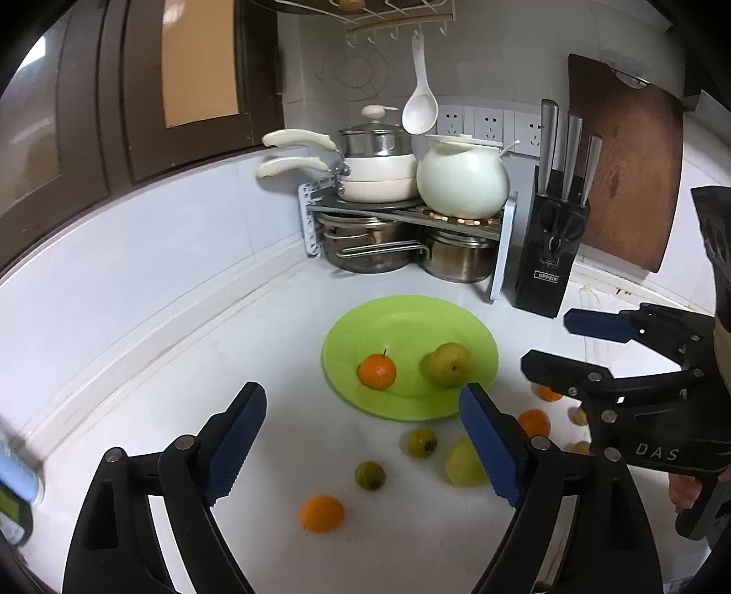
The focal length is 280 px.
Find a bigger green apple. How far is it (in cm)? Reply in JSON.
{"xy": [464, 463], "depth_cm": 19.6}
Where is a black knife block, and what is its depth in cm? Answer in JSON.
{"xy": [551, 255], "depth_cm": 35.4}
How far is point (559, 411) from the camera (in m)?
0.257
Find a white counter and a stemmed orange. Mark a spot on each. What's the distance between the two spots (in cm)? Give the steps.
White counter: at (160, 392), depth ≈ 31.0 cm
Stemmed orange: at (376, 371), depth ≈ 29.4 cm
Offset across the image ≈ 30.6 cm
Depth offset = 31.0 - 29.4 = 1.6 cm
Straight-line distance = sqrt(offset across the image^2 + depth offset^2) = sqrt(30.6^2 + 1.6^2) = 30.6 cm
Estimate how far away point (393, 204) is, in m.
0.462
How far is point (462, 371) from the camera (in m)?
0.284
